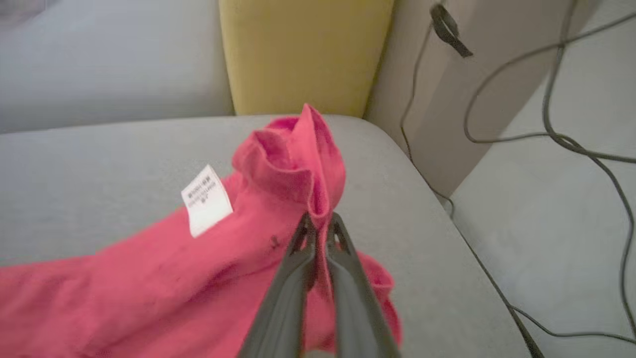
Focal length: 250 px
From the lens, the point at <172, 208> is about 11.1 inches away.
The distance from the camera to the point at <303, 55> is 17.7 inches.
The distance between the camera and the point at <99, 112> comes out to 19.1 inches.
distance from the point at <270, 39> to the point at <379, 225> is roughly 14.4 inches
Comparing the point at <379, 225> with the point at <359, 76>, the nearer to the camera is the point at <379, 225>.
